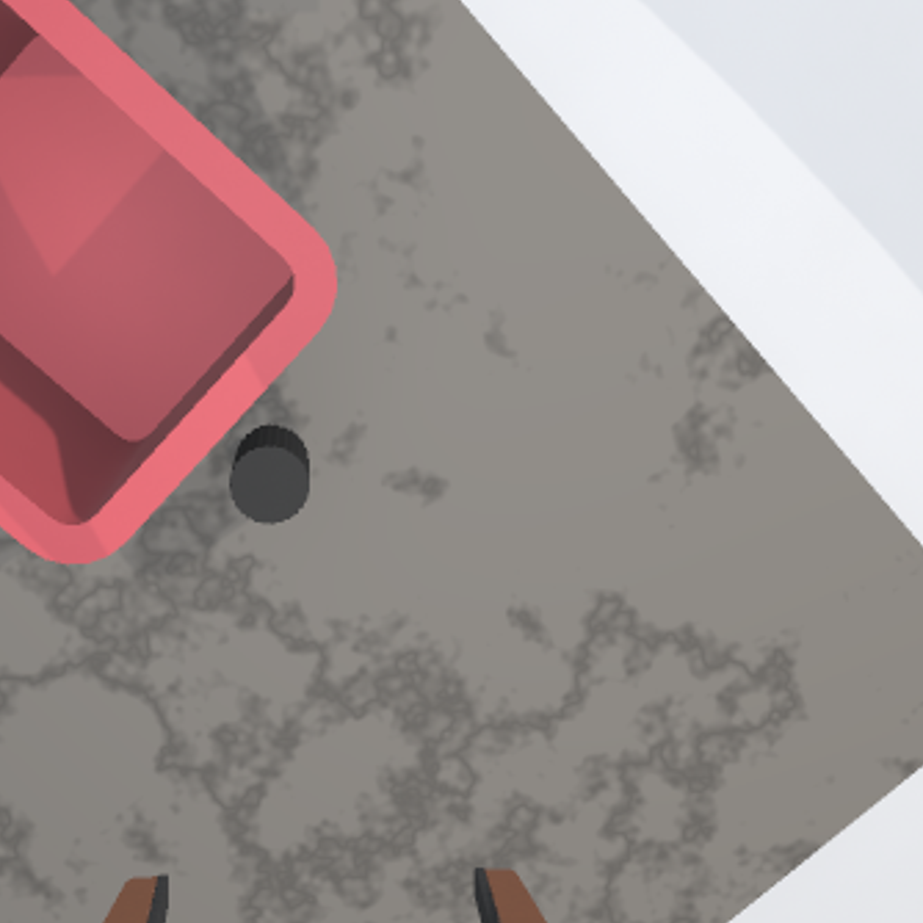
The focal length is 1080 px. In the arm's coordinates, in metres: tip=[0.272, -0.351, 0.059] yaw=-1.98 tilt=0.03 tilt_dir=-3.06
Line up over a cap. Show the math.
Cap: pixel (269, 473)
Going straight down, the gripper lands at: (310, 581)
Error right in the picture ≈ -0.010 m
Error up in the picture ≈ 0.035 m
Picture right, in the arm's axes = (cos(yaw), sin(yaw)) = (cos(-1.98), sin(-1.98)) = (-0.398, -0.917)
Picture up, in the arm's axes = (-sin(yaw), cos(yaw)) = (0.917, -0.398)
Move = error right × picture right + error up × picture up = -0.010 × (-0.398, -0.917) + 0.035 × (0.917, -0.398) = (0.036, -0.005) m
New position = tip + move = (0.272, -0.351) + (0.036, -0.005) = (0.308, -0.356) m
Distance to move = √(0.036² + (-0.005)²) = 0.036 m
Already lined up (within 0.02 m)? 0.036 ≥ 0.02, so no
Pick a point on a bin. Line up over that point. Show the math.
Bin: pixel (6, 241)
Going straight down, the gripper lands at: (310, 581)
Error right in the picture ≈ -0.070 m
Error up in the picture ≈ 0.087 m
Picture right, in the arm's axes = (cos(yaw), sin(yaw)) = (cos(-1.98), sin(-1.98)) = (-0.398, -0.917)
Picture up, in the arm's axes = (-sin(yaw), cos(yaw)) = (0.917, -0.398)
Move = error right × picture right + error up × picture up = -0.070 × (-0.398, -0.917) + 0.087 × (0.917, -0.398) = (0.108, 0.030) m
New position = tip + move = (0.272, -0.351) + (0.108, 0.030) = (0.380, -0.321) m
Distance to move = √(0.108² + 0.030²) = 0.112 m
Already lined up (within 0.02 m)? 0.112 ≥ 0.02, so no
